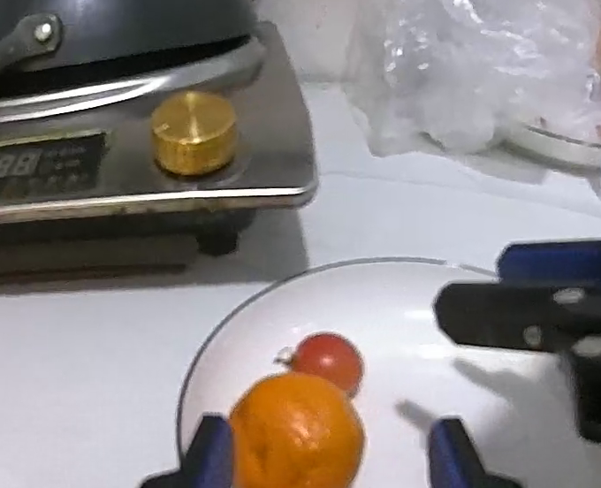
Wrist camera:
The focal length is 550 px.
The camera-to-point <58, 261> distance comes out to 28.6 cm.
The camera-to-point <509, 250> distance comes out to 17.0 cm.
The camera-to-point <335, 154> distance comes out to 44.5 cm.
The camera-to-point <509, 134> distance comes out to 44.9 cm.
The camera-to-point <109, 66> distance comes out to 32.6 cm.
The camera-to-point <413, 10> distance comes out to 38.6 cm.
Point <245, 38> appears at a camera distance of 41.4 cm.
